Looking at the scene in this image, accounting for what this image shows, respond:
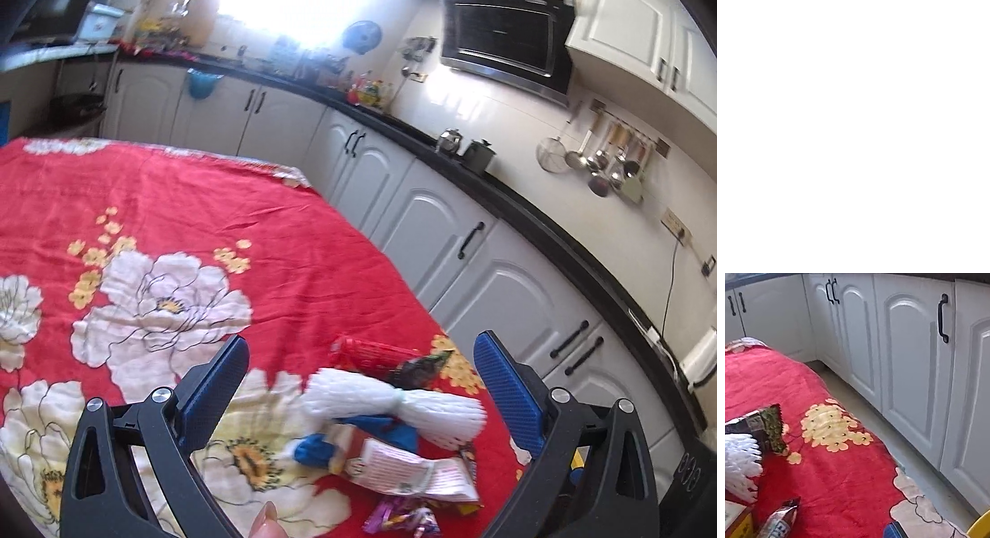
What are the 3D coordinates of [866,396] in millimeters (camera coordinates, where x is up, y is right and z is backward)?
(44, 44, -1328)

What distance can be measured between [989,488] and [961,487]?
0.134 meters

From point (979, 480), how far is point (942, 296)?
48.8cm

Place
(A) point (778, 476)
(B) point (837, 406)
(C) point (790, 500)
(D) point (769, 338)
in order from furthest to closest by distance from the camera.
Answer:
(D) point (769, 338) → (B) point (837, 406) → (A) point (778, 476) → (C) point (790, 500)

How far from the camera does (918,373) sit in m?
0.893

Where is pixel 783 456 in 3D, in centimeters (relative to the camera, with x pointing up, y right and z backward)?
(-5.1, -7.4, -27.4)

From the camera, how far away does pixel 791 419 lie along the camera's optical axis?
323 millimetres

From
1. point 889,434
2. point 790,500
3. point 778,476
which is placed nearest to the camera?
point 790,500

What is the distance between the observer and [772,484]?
0.239 meters

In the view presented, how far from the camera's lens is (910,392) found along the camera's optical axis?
96.3 centimetres

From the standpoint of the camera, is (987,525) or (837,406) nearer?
(987,525)

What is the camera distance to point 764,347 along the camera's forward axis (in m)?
0.633

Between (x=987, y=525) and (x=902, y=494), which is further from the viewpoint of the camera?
(x=987, y=525)

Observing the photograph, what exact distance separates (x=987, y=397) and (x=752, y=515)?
0.600 m

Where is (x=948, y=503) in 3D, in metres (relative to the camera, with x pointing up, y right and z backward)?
(-0.315, 0.317, -0.886)

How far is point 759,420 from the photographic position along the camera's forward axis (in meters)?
0.257

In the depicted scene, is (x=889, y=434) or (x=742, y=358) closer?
(x=742, y=358)

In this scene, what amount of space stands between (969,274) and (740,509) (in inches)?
24.34

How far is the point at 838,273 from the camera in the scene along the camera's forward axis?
1.182 metres

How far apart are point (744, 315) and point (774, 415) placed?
149.9 cm

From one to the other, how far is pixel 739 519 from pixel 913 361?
0.797 meters

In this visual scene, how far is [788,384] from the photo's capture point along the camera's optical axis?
39.8cm

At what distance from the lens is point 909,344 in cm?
88.7
